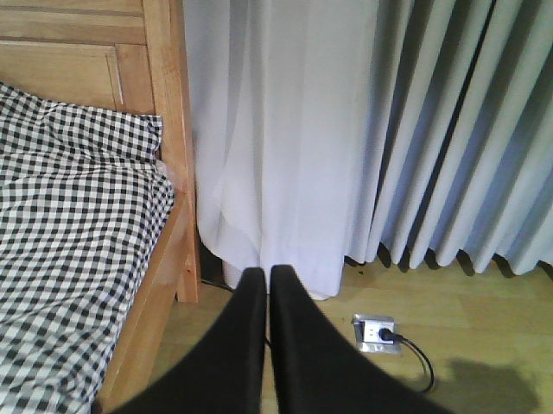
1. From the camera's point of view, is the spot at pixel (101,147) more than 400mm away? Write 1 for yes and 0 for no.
1
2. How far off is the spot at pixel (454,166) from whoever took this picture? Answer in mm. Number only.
1171
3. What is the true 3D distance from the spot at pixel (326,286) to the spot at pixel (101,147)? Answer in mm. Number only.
715
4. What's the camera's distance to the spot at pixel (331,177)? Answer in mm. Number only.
1074
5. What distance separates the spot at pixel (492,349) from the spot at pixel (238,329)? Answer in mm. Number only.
1336
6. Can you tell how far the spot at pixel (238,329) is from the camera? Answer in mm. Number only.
84
